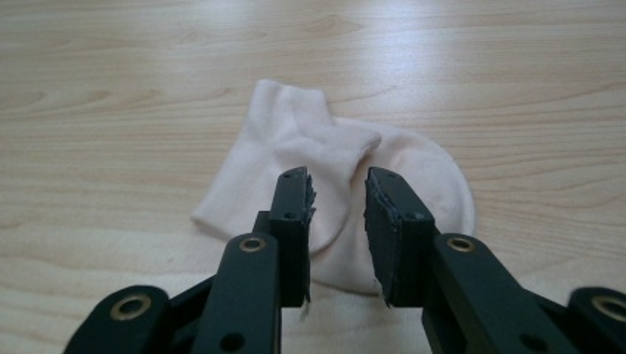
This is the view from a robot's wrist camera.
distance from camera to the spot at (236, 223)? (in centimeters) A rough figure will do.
14 cm, roughly.
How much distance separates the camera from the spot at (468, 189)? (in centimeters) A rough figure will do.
I'd estimate 14 cm.
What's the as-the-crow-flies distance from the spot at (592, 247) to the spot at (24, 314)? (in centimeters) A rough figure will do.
About 23 cm.
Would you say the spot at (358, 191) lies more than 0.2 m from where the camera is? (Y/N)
N.
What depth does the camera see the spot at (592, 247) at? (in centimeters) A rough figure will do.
It's 12 cm away.
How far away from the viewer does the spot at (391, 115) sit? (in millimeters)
171 mm, roughly.
